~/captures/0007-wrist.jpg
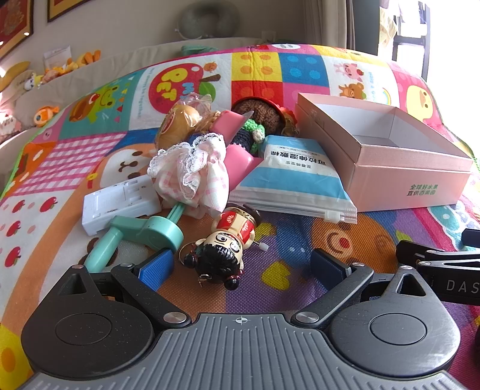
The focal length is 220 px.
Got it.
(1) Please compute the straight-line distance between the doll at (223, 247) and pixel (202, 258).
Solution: Approximately 14 mm
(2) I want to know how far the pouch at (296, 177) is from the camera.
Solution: Approximately 165 mm
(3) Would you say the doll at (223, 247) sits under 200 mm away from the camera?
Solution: Yes
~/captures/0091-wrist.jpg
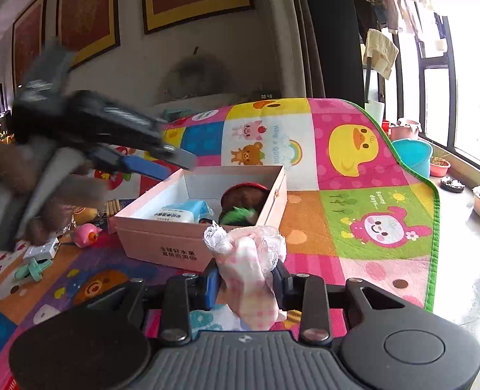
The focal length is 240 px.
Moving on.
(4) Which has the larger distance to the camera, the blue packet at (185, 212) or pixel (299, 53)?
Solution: Pixel (299, 53)
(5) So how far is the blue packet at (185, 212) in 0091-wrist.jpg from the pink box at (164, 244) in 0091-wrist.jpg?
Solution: Approximately 63 mm
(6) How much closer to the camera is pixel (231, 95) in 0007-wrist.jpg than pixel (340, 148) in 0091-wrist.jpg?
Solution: 85 mm
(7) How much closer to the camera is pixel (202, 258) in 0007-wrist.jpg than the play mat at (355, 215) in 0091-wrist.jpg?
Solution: 238 mm
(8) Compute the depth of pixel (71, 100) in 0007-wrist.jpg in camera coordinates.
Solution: Approximately 933 mm
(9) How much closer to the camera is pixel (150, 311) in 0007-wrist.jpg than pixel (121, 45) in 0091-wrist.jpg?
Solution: 1174 mm
